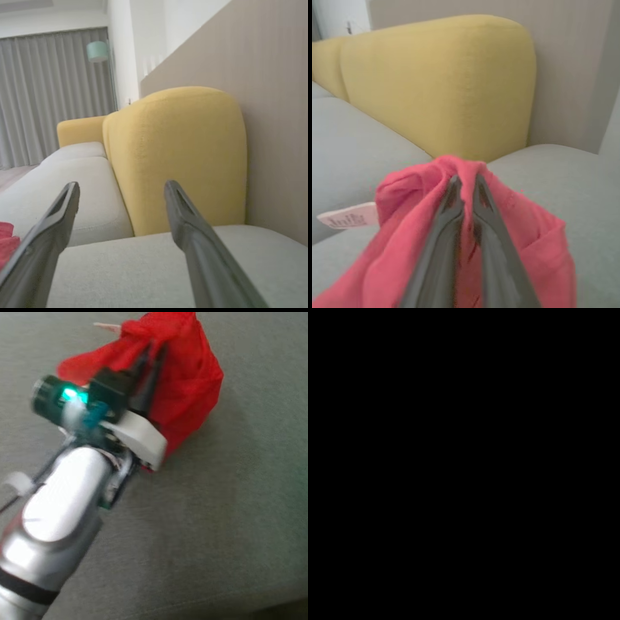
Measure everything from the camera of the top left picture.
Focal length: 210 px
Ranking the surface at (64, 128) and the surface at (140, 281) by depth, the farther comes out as the surface at (64, 128).
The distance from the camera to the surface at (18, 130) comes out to 330.5cm.
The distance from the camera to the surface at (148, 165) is 52.4cm.
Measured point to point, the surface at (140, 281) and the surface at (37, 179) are 89.0cm apart.
